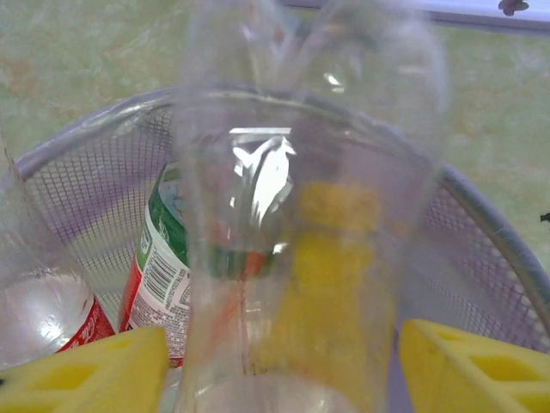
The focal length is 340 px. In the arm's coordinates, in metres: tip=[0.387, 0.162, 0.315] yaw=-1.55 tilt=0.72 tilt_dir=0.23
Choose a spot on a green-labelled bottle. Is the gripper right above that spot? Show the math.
Green-labelled bottle: pixel (164, 249)
Where the gripper would land: (332, 308)
Offset right in the image ≈ -0.052 m
Offset up in the image ≈ 0.030 m
Image right, in the arm's axes = (cos(yaw), sin(yaw)) = (cos(-1.55), sin(-1.55)) = (0.021, -1.000)
Image up, in the arm's axes = (-sin(yaw), cos(yaw)) = (1.000, 0.021)
Move = offset right × image right + offset up × image up = -0.052 × (0.021, -1.000) + 0.030 × (1.000, 0.021) = (0.029, 0.053) m
Goal = tip + move = (0.387, 0.162) + (0.029, 0.053) = (0.416, 0.215) m
Distance to move = √(0.029² + 0.053²) = 0.060 m
Lined up (within 0.02 m)? 0.060 ≥ 0.02, so no
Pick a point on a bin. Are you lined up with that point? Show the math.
Bin: pixel (87, 190)
Where the gripper would land: (332, 308)
Offset right in the image ≈ -0.112 m
Offset up in the image ≈ 0.067 m
Image right, in the arm's axes = (cos(yaw), sin(yaw)) = (cos(-1.55), sin(-1.55)) = (0.021, -1.000)
Image up, in the arm's axes = (-sin(yaw), cos(yaw)) = (1.000, 0.021)
Move = offset right × image right + offset up × image up = -0.112 × (0.021, -1.000) + 0.067 × (1.000, 0.021) = (0.065, 0.113) m
Goal = tip + move = (0.387, 0.162) + (0.065, 0.113) = (0.452, 0.275) m
Distance to move = √(0.065² + 0.113²) = 0.130 m
Lined up (within 0.02 m)? 0.130 ≥ 0.02, so no
